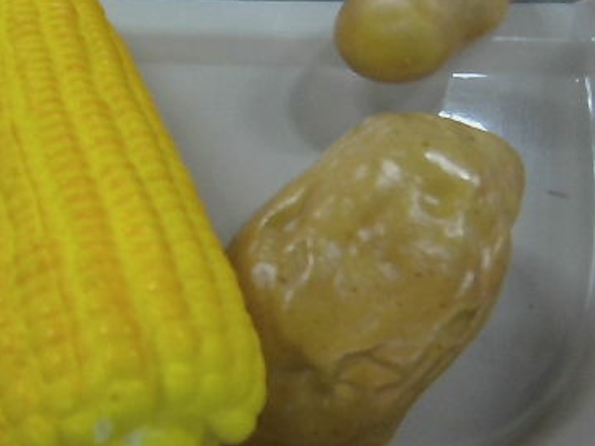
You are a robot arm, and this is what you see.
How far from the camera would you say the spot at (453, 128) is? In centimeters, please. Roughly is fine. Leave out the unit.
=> 18
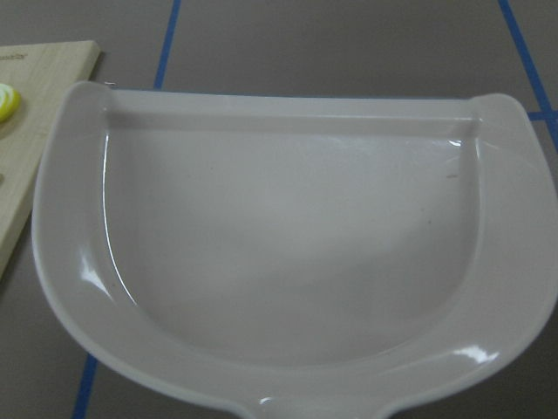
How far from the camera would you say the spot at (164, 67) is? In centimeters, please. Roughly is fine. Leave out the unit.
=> 48
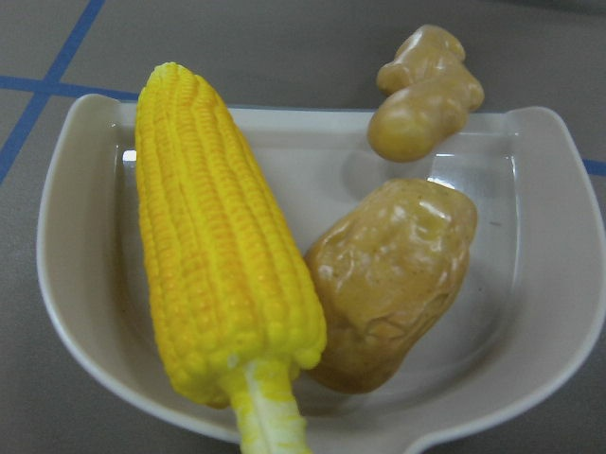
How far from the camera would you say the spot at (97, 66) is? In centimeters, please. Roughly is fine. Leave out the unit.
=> 28
